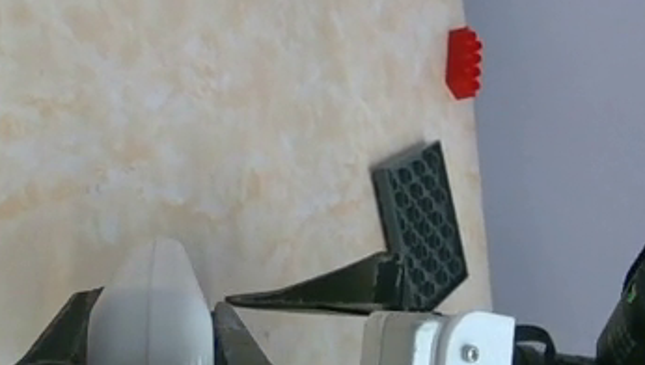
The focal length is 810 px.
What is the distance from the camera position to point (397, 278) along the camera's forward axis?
33.9 centimetres

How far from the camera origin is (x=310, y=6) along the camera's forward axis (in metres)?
0.59

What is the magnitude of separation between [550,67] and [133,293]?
34.23 inches

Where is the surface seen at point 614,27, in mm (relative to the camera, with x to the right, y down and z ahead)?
(285, -156, 899)

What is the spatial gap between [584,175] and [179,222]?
0.58 m

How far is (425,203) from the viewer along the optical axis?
2.337 feet

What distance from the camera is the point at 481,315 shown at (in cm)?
28.0

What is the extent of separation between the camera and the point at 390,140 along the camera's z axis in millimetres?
692

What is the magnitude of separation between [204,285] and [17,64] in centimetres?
16.3

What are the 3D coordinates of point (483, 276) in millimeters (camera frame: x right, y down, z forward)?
(156, 96, 863)

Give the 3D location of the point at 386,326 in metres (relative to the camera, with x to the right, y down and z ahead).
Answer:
(0.020, 0.048, 0.277)

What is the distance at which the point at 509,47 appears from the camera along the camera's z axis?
94.6 centimetres

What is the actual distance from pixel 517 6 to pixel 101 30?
0.65m

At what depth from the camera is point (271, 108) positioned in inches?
20.75

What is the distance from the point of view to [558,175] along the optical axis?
910 mm

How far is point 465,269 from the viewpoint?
77.3 cm
